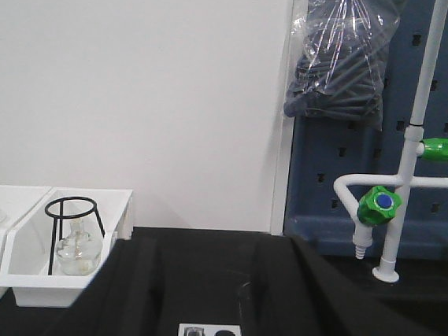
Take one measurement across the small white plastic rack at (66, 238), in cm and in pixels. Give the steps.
True size ~ 24.7 cm
Edges: (15, 296), (110, 190)
Apparent size = sqrt((110 - 15)**2 + (296 - 190)**2) = 142 px
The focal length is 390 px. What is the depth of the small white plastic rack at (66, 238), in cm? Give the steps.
Distance = focal length * true size / apparent size = 390 * 24.7 / 142 = 67.8 cm
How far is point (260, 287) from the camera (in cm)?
9.7
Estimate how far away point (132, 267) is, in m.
0.10
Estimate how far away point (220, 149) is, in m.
0.80
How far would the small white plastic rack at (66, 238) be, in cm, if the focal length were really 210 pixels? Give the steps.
Distance = focal length * true size / apparent size = 210 * 24.7 / 142 = 36.5 cm
